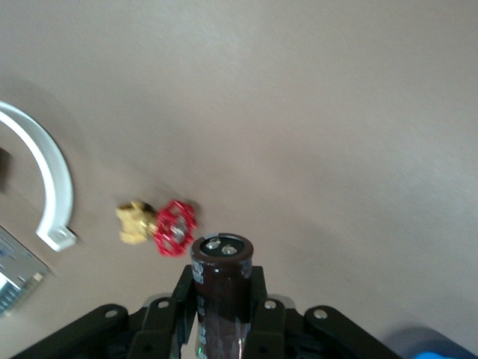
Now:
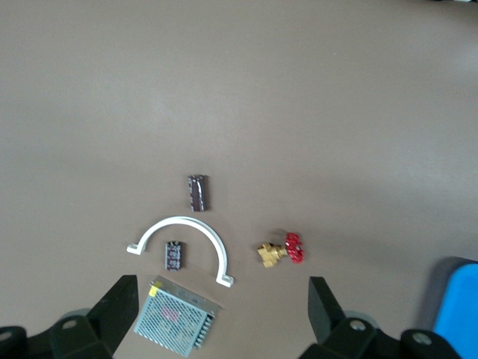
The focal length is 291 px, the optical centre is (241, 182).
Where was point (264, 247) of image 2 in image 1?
[131, 209]
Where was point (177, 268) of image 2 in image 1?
out of view
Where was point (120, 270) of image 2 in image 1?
out of view
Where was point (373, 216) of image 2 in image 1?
[334, 224]
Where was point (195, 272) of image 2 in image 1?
[19, 206]
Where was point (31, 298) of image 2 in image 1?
out of view
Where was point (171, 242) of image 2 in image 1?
out of view
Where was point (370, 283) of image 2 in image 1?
hidden
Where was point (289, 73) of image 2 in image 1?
out of view
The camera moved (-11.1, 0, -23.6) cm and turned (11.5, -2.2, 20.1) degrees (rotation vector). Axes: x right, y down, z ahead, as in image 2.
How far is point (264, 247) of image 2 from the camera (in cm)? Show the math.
Match in image 1: (131, 209)
Lens distortion: small
Without the rotation = (131, 209) rotated by (-11.5, 2.2, -20.1) degrees = (165, 304)
Shift in x = 165 - 264 = -99 px
Pixels from centre = 165 - 241 = -76 px
Depth = (focal length * move right - pixels from centre * move ahead) / shift = (291 * (-11.1) - (-76) * (-23.6)) / (-99) = (-3230.1 - 1793.6) / (-99) = -5023.7 / (-99) = 50.7 cm
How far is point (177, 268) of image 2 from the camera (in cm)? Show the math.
Match in image 1: out of view, so can't triangulate
Depth by eye ~ 51.4 cm
